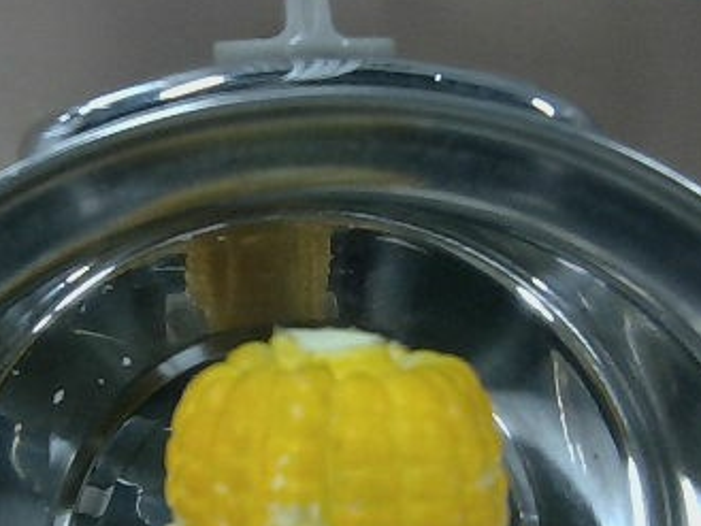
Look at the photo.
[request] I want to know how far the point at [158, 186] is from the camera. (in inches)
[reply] Somewhere near 6.7 in.
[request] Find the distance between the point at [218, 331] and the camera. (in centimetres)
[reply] It's roughly 24.6 cm from the lens.
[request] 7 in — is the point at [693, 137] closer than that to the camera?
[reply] No
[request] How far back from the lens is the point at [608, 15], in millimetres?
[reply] Its depth is about 307 mm.
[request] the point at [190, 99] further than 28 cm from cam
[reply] No
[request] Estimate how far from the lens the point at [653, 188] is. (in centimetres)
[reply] It's roughly 17.7 cm from the lens.
